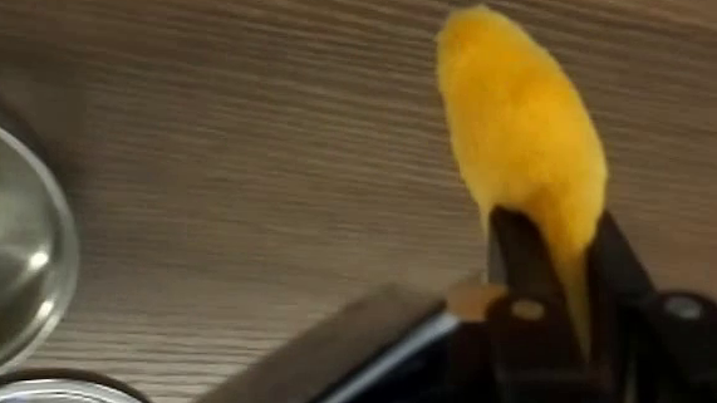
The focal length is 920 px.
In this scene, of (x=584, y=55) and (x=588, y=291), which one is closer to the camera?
(x=588, y=291)

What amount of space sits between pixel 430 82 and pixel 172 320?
0.422ft

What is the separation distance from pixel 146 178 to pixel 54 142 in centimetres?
3.2

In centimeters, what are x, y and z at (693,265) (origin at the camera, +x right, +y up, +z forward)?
(14.3, -2.7, 38.7)

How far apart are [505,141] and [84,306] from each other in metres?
0.216

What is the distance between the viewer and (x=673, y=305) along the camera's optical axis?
0.123 meters

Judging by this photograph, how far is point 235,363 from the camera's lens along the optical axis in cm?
36.0

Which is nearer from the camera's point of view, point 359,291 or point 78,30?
point 78,30

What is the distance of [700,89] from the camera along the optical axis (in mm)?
348

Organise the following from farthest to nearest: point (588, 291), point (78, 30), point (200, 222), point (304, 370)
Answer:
1. point (200, 222)
2. point (78, 30)
3. point (588, 291)
4. point (304, 370)

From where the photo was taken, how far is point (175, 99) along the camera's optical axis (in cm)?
30.6

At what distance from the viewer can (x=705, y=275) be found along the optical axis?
0.390 m

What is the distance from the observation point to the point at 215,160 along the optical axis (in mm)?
320

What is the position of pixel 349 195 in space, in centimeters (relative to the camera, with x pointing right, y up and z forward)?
(-0.3, 0.2, 33.9)

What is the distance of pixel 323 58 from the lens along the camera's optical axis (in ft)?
1.020

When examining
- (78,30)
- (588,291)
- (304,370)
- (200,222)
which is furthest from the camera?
(200,222)

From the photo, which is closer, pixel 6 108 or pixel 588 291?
pixel 588 291

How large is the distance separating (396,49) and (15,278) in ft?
0.489

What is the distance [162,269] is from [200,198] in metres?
0.030

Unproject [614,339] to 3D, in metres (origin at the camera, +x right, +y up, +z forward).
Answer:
(0.037, -0.020, 0.133)

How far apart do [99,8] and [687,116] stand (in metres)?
0.219

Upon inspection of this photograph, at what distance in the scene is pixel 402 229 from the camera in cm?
35.1

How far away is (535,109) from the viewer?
6.48 inches
